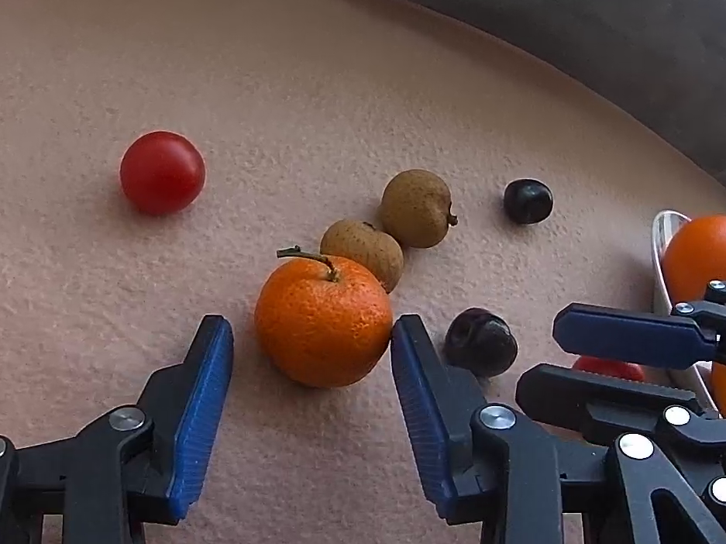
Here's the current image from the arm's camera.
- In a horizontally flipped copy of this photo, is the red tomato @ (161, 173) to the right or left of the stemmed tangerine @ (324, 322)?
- Right.
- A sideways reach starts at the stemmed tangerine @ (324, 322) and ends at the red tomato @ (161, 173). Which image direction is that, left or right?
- Left.
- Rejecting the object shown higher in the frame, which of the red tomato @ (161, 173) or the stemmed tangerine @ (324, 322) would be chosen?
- The stemmed tangerine.
